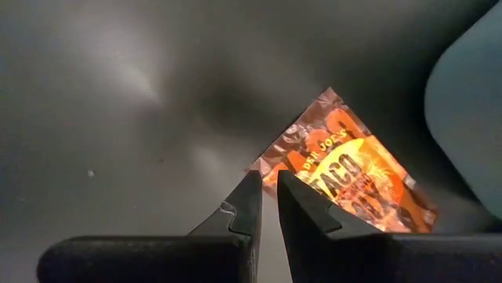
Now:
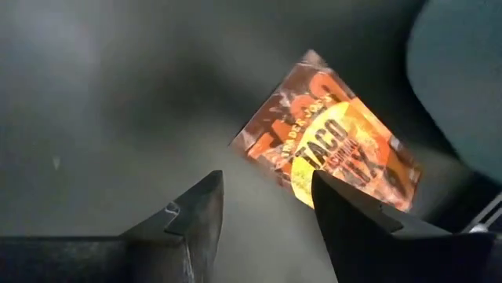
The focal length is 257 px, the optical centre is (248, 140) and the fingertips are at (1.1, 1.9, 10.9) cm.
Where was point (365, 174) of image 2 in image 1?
[377, 211]
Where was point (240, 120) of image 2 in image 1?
[257, 148]
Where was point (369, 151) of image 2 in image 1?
[382, 188]
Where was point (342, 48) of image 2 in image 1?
[359, 87]
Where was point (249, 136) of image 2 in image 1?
[266, 164]
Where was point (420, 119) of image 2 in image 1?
[439, 162]
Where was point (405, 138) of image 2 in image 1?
[423, 179]
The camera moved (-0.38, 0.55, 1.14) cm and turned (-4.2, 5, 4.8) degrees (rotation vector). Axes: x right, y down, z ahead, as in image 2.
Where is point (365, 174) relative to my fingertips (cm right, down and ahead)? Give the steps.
Match in image 1: (377, 211)
Lens distortion: small
Corrected for the turn = (377, 211) rotated by (4.2, -5, -4.8) degrees = (353, 179)
Disparity in x = 353 − 365 = -12 px
Pixels from centre = 353 − 248 = 105 px
Depth = (focal length × move right − pixels from centre × move ahead) ÷ disparity = (257 × (-0.38) − 105 × 1.14) ÷ (-12) = (-97.66 − 119.7) ÷ (-12) = -217.36 ÷ (-12) = 18.1 cm
Right of the camera = (x − centre x) × depth ÷ focal length = (365 − 248) × 18.1 ÷ 257 = 8.2 cm
Down from the camera = (y − centre y) × depth ÷ focal length = (174 − 140) × 18.1 ÷ 257 = 2.4 cm
From the fingertips = (right, down, depth) − fingertips = (8.2, 2.4, 18.1) − (1.1, 1.9, 10.9) = (7.1, 0.5, 7.2) cm
Would closing now pinch that exact spot? no
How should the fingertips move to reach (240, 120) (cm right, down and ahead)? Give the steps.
Match in image 1: (257, 148)
Lens distortion: small
Corrected for the turn = (257, 148) rotated by (4.2, -5, -4.8) degrees = (234, 129)
Disparity in y = 129 − 120 = 9 px, too small to triangulate
Depth by eye ≈ 17.2 cm
Right of the camera = (x − centre x) × depth ÷ focal length = (240 − 248) × 17.2 ÷ 257 = -0.5 cm
Down from the camera = (y − centre y) × depth ÷ focal length = (120 − 140) × 17.2 ÷ 257 = -1.3 cm
From the fingertips = (right, down, depth) − fingertips = (-0.5, -1.3, 17.2) − (1.1, 1.9, 10.9) = (-1.6, -3.2, 6.3) cm
Would closing now pinch that exact spot? no
